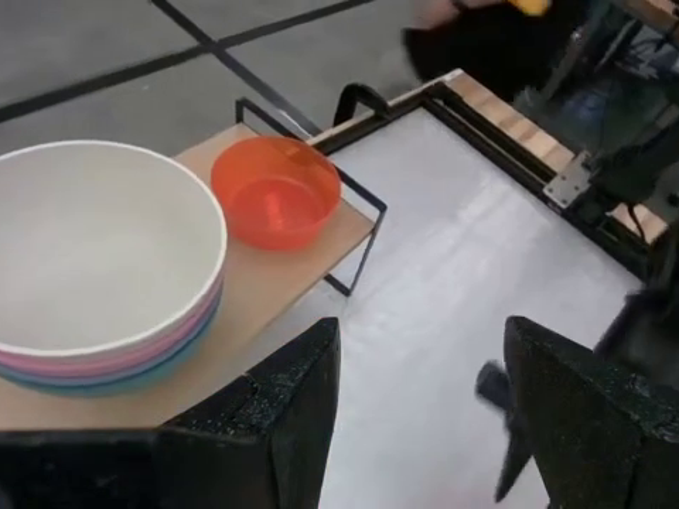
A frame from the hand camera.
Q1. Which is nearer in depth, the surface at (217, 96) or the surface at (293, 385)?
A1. The surface at (293, 385)

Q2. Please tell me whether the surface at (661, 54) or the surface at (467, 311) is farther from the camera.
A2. The surface at (661, 54)

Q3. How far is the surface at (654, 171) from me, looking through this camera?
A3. 60.3 cm

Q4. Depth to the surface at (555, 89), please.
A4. 232.8 cm

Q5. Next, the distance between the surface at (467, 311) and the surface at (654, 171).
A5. 33.0 cm

